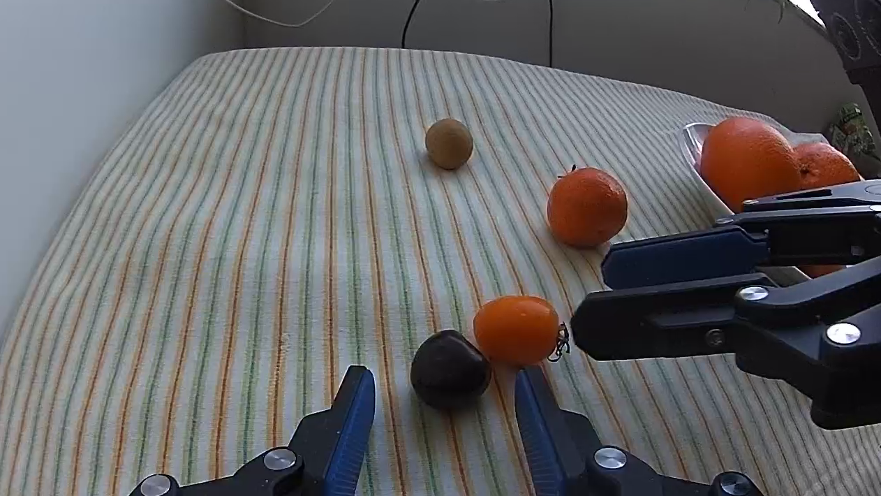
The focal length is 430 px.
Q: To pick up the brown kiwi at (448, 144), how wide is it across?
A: 2.5 cm.
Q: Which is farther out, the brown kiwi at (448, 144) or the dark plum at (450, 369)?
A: The brown kiwi.
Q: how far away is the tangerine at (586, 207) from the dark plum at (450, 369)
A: 9.7 cm.
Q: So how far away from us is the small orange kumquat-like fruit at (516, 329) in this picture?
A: 13.2 cm.
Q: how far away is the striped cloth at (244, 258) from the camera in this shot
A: 15.4 cm.
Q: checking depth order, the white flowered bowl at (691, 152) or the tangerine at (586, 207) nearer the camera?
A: The tangerine.
